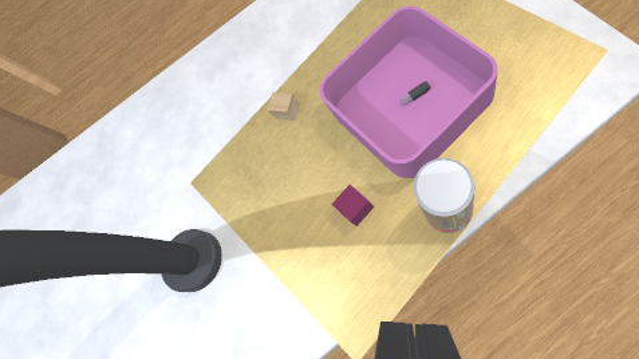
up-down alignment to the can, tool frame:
up 17 mm
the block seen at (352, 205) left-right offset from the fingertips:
left 58 mm
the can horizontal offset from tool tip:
right 52 mm
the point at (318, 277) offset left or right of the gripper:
left 107 mm
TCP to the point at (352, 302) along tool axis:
391 mm
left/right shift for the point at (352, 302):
left 57 mm
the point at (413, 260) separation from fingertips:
406 mm
